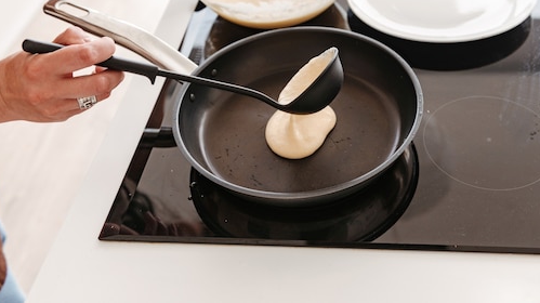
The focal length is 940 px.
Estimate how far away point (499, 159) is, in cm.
101.7
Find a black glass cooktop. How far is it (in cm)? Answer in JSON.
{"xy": [442, 182], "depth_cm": 99.4}
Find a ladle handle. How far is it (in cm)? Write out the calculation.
Pixel: (152, 71)
Endpoints: (22, 43), (284, 106)
Apparent size = sqrt((284 - 22)**2 + (106 - 43)**2) = 269 px
True size ~ 28.2 cm
Distance = focal length * true size / apparent size = 940 * 28.2 / 269 = 98.5 cm
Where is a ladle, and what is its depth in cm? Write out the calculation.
Pixel: (294, 106)
Endpoints: (24, 50), (336, 93)
Apparent size = sqrt((336 - 24)**2 + (93 - 50)**2) = 315 px
True size ~ 33.2 cm
Distance = focal length * true size / apparent size = 940 * 33.2 / 315 = 99.1 cm
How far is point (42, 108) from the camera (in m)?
1.020
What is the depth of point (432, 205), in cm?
97.1
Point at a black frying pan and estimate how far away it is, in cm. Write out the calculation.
Pixel: (241, 118)
Endpoints: (43, 8), (410, 141)
Apparent size = sqrt((410 - 43)**2 + (141 - 8)**2) = 390 px
True size ~ 44.0 cm
Distance = focal length * true size / apparent size = 940 * 44.0 / 390 = 106.1 cm
